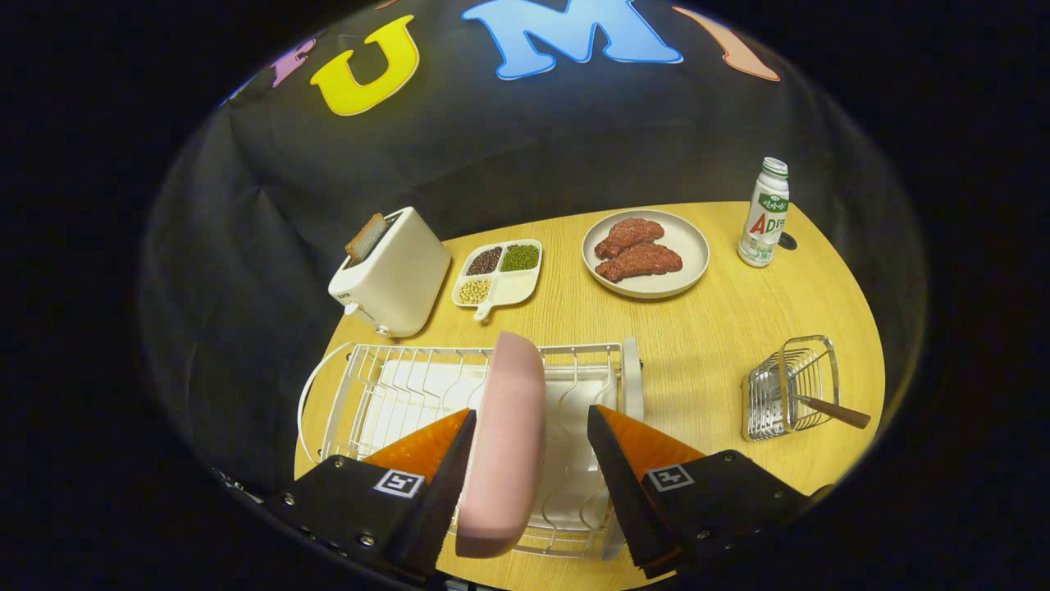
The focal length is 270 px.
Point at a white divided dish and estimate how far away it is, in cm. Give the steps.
Location: (498, 277)
Opposite edges: (452, 298), (541, 254)
Span in pixels = sqrt((541 - 452)**2 + (298 - 254)**2) = 99 px
Real span ~ 16.9 cm
Distance from the camera = focal length * real span / span in pixels = 270 * 16.9 / 99 = 46.1 cm
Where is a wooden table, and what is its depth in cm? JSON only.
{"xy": [714, 328], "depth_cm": 27.1}
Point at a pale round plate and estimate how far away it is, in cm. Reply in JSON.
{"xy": [645, 253], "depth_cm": 36.2}
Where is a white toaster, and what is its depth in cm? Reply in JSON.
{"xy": [394, 276], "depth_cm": 35.8}
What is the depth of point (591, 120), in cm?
36.2
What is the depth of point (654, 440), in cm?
9.3
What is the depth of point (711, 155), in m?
0.363
